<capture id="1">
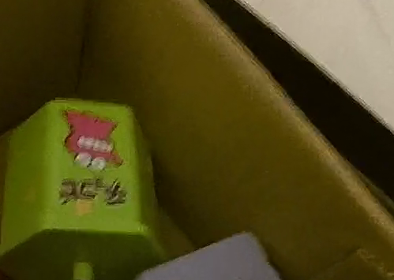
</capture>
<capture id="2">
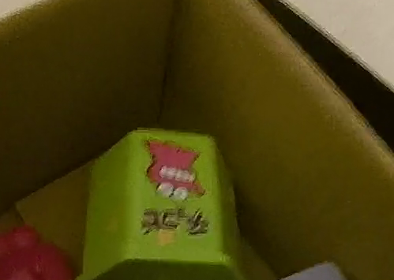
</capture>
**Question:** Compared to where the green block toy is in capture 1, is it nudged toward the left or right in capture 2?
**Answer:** Right

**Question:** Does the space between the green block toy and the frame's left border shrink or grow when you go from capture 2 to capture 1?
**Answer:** Shrink

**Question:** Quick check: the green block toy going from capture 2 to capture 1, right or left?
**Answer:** Left

